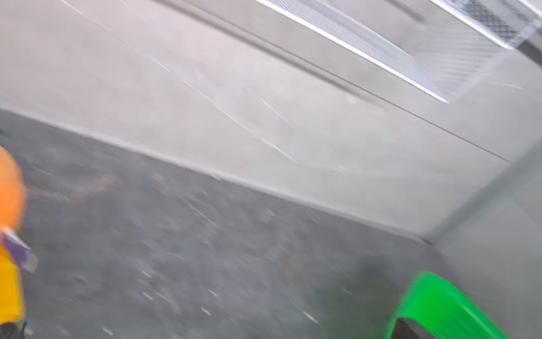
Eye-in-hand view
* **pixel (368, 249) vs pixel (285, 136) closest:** Pixel (285, 136)
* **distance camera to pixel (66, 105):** 47.6 cm
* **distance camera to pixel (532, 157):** 84.9 cm
